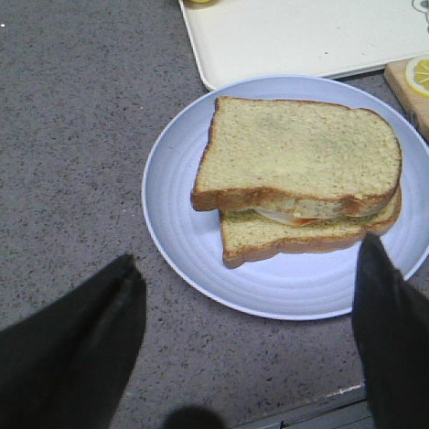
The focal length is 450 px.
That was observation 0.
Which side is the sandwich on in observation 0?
Right.
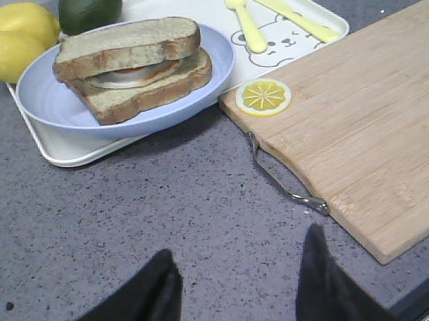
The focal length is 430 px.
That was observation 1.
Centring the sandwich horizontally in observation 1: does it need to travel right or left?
Right.
